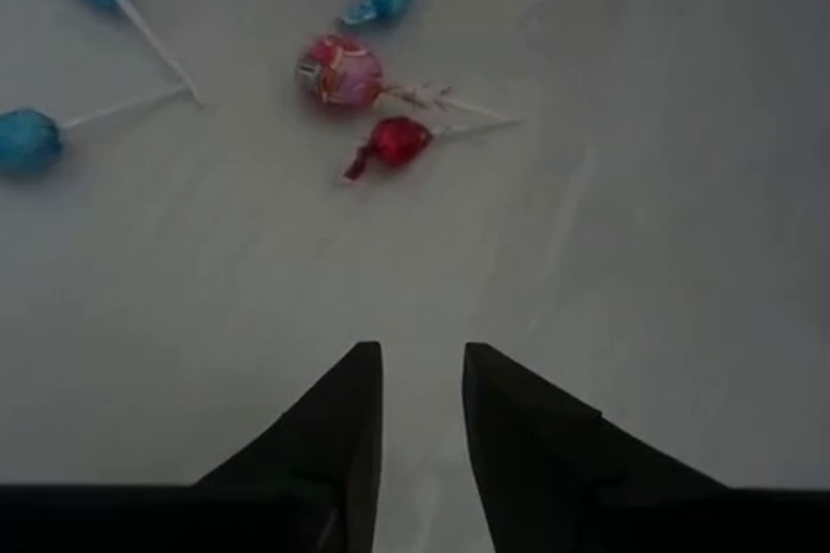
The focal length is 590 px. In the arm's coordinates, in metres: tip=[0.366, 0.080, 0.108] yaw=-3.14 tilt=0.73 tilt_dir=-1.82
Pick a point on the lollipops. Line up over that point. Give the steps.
Lollipops: at (357, 76)
Spot straight below the gripper: (342, 428)
Error right in the picture ~ -0.001 m
Error up in the picture ~ 0.128 m
Picture right, in the arm's axes = (cos(yaw), sin(yaw)) = (cos(-3.14), sin(-3.14)) = (-1.000, -0.002)
Picture up, in the arm's axes = (-sin(yaw), cos(yaw)) = (0.002, -1.000)
Move = error right * picture right + error up * picture up = -0.001 * (-1.000, -0.002) + 0.128 * (0.002, -1.000) = (0.001, -0.128) m
Goal = tip + move = (0.366, 0.080) + (0.001, -0.128) = (0.367, -0.048) m
Distance to move = sqrt(0.001**2 + (-0.128)**2) = 0.128 m
Lined up already (within 0.02 m)? 0.128 >= 0.02, so no
